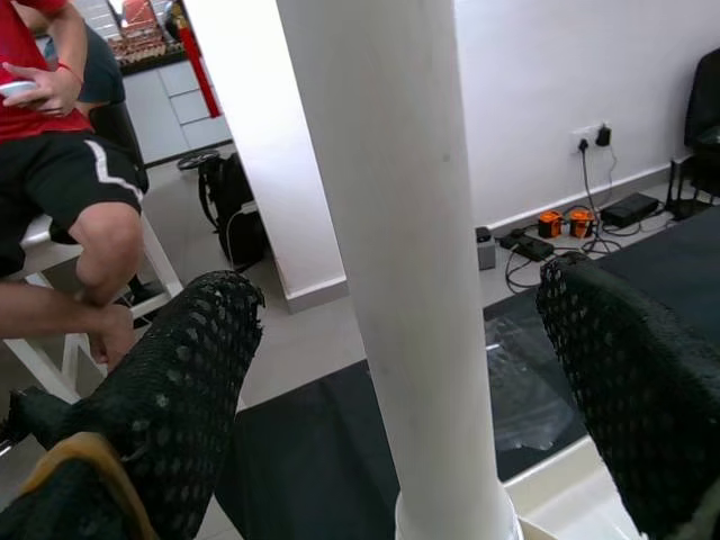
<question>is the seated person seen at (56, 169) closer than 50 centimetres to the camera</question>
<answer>no</answer>
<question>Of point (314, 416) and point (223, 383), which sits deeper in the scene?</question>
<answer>point (314, 416)</answer>
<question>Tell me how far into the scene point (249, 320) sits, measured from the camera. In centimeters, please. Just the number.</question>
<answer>9.3</answer>
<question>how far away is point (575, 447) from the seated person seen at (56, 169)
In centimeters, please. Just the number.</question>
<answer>102.6</answer>
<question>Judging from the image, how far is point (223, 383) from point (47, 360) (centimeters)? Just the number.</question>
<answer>128.1</answer>
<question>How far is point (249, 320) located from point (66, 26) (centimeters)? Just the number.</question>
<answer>122.0</answer>
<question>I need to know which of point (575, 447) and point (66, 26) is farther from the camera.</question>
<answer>point (66, 26)</answer>
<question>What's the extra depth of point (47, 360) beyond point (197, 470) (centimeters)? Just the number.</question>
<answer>103.8</answer>
